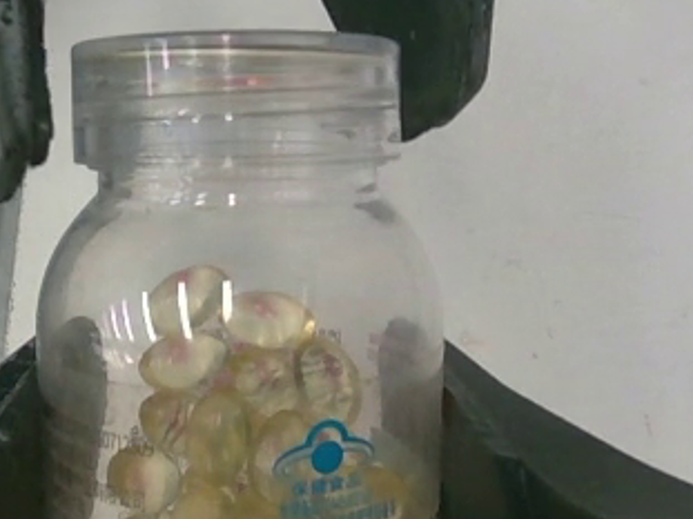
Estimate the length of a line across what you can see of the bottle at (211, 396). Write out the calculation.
Actual span: about 4.7 cm
Edges: (45, 396), (440, 396)
Apparent span = 440 - 45 = 395 px
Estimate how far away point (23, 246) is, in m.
0.407
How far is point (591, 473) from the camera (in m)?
0.082
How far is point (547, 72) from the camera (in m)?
0.428
